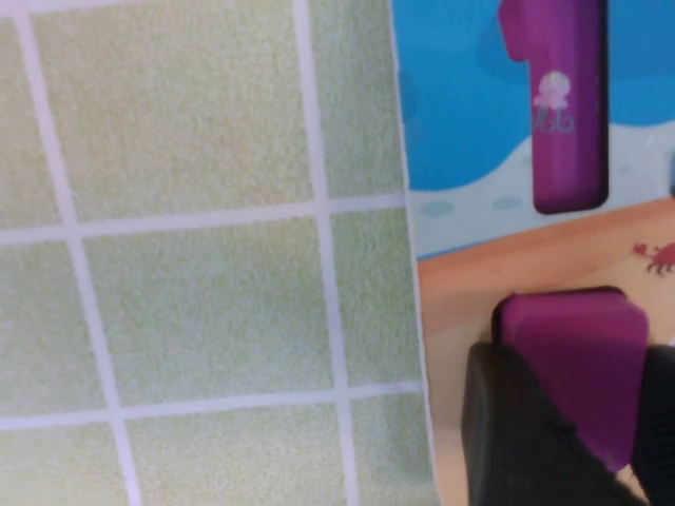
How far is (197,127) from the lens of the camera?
11.6cm

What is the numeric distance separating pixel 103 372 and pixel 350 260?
0.056 m

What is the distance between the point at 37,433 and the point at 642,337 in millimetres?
120

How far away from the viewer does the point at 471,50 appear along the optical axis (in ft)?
0.341

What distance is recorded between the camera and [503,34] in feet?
0.339

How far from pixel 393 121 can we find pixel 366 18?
0.059 ft

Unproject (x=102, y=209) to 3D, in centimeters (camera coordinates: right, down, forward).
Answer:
(-4.3, -1.0, 12.1)

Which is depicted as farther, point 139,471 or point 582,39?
point 139,471

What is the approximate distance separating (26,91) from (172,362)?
0.189ft

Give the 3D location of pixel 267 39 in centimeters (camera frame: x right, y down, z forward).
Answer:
(-1.1, -3.8, 11.1)

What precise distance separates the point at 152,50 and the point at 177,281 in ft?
0.141

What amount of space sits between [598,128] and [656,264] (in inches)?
1.04

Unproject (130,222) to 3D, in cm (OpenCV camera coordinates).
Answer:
(-3.8, -0.7, 12.2)

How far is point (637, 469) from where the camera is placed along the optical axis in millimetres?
116

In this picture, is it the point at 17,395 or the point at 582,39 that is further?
the point at 17,395

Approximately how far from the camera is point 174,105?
0.115 metres

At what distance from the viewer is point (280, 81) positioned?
0.372ft

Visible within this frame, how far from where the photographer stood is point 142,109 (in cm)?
11.5

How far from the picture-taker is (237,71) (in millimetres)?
113

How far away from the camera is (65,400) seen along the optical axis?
0.134 meters
